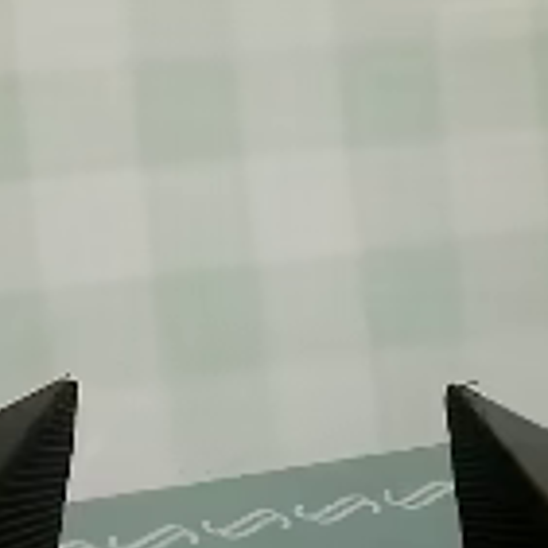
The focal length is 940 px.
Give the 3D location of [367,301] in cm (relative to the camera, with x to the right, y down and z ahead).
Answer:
(3.5, 1.0, 35.6)

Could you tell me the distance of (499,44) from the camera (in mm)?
365

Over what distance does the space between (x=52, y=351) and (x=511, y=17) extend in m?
0.217

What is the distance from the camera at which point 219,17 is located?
347mm

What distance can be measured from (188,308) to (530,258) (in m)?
0.135

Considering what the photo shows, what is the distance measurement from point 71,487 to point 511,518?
0.266m

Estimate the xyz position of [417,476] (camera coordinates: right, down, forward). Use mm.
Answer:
(55, 78, 360)

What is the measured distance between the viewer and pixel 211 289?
1.136ft

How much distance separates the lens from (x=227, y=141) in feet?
1.139

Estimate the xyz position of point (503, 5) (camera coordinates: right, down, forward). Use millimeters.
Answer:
(90, -105, 365)

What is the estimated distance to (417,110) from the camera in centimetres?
35.9

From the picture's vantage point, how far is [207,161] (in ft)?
1.133

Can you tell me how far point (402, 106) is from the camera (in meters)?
0.358

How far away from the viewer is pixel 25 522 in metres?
0.099

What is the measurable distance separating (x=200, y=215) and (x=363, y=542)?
13.9cm

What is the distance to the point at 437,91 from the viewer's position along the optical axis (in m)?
0.361

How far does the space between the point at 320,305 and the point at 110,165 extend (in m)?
0.093

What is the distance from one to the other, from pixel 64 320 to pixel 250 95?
4.25 inches
